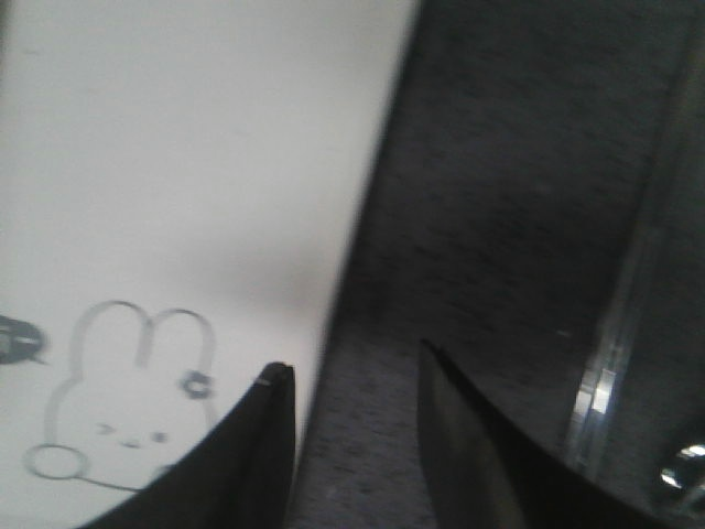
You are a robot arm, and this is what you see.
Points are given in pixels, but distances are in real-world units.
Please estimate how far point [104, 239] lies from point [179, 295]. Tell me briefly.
Around 3.2 centimetres, point to point.
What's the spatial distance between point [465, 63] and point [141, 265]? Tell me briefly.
Roughly 13.1 centimetres.
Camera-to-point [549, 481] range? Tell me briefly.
Close to 6.9 centimetres.
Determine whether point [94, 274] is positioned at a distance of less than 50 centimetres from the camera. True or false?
True
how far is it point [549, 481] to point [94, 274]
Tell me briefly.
Close to 16.9 centimetres.
